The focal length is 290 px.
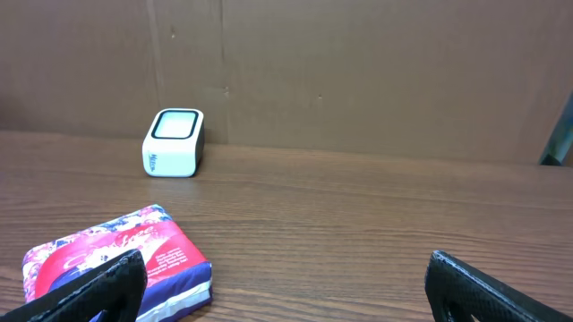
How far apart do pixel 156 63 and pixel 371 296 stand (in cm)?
57.0

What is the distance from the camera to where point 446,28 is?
0.521 m

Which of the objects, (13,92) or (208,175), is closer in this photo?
(208,175)

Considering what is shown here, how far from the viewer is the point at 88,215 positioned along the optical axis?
1.327 ft

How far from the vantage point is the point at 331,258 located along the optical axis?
0.350m

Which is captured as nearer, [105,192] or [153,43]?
[105,192]

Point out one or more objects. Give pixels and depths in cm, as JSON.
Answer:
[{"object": "white scanner", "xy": [173, 142], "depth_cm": 49.2}, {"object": "brown wall", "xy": [359, 62], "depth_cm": 55.9}]

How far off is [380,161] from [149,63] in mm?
518

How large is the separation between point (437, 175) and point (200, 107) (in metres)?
0.499

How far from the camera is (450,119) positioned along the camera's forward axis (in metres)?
0.593

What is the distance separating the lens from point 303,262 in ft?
1.117

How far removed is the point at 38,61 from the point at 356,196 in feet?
2.319

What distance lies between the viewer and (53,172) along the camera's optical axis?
0.506 metres

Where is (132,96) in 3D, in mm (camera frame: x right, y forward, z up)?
(-328, 628, 138)

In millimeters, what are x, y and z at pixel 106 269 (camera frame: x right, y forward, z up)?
(-47, 77, -29)

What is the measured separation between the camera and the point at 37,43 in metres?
0.594

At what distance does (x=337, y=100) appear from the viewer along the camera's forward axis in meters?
0.596

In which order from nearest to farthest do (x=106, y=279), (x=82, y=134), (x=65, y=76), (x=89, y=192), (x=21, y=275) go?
(x=106, y=279) → (x=21, y=275) → (x=89, y=192) → (x=65, y=76) → (x=82, y=134)
